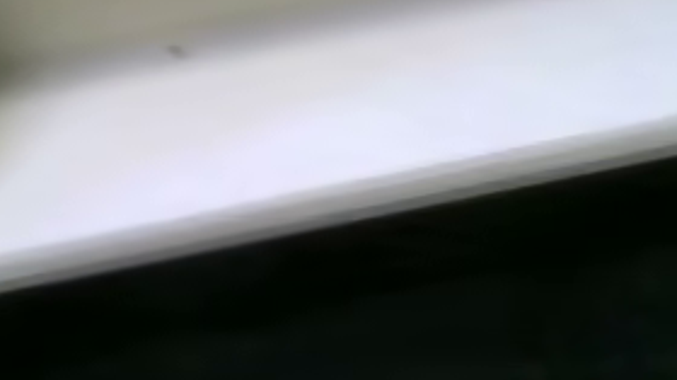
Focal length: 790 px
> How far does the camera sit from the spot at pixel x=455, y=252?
404 mm
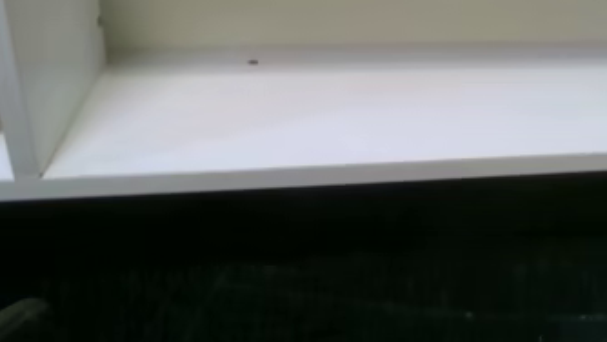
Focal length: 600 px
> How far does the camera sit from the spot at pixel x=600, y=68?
461 mm
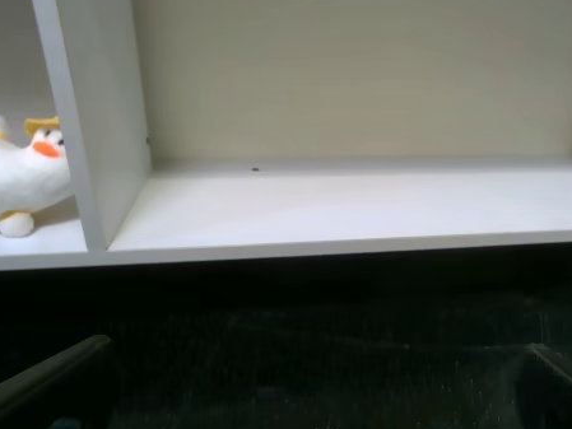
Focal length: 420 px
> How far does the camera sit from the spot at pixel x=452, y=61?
460 mm
